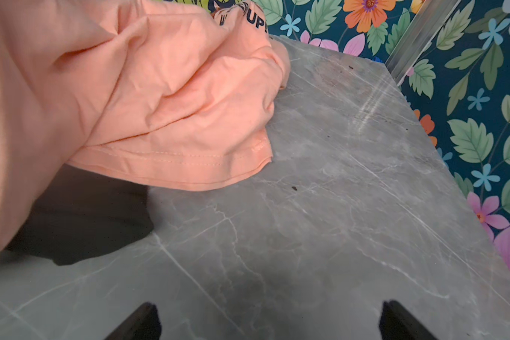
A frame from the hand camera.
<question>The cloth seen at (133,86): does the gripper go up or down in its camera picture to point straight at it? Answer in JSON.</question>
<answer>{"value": "up"}</answer>
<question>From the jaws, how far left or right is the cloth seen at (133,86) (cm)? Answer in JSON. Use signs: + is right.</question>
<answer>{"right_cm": -9.9}</answer>
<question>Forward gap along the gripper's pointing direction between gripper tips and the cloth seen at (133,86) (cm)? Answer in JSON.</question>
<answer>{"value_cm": 13.5}</answer>
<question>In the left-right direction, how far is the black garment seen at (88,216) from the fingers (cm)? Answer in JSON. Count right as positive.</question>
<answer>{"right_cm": -10.1}</answer>
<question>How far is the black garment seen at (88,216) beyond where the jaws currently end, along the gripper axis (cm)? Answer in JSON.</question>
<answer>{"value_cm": 5.6}</answer>
